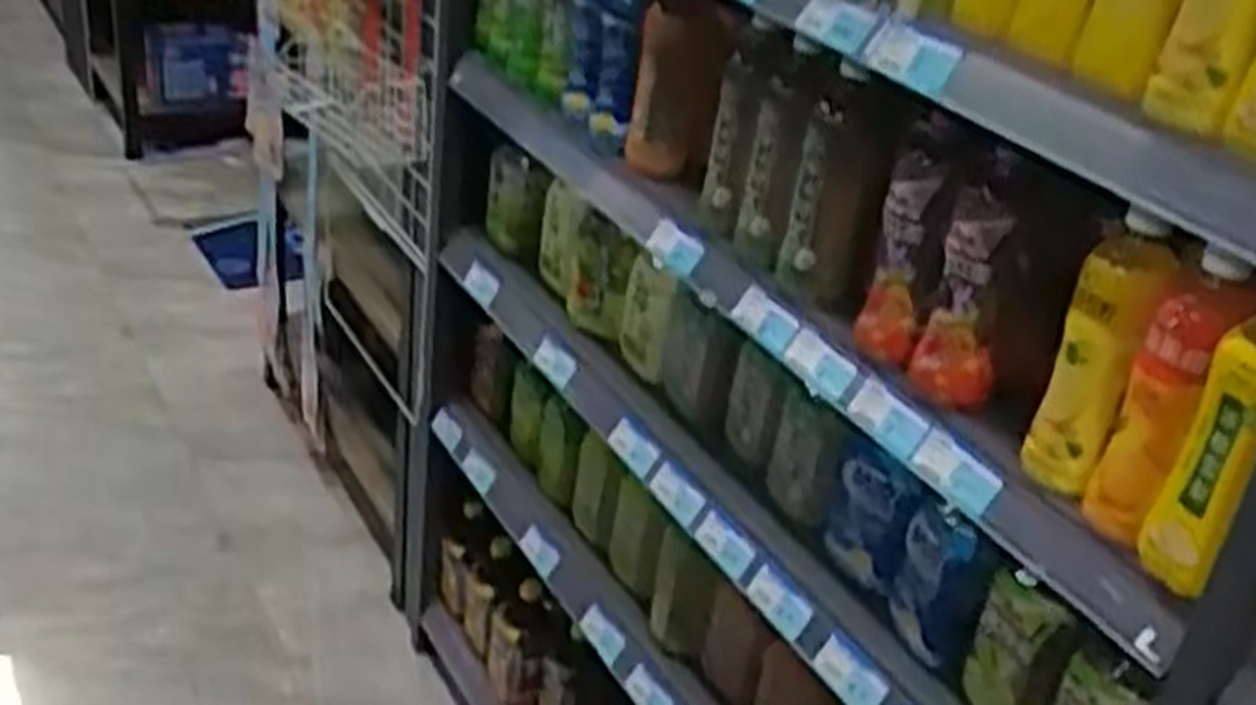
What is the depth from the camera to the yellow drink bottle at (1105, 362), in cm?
91.5
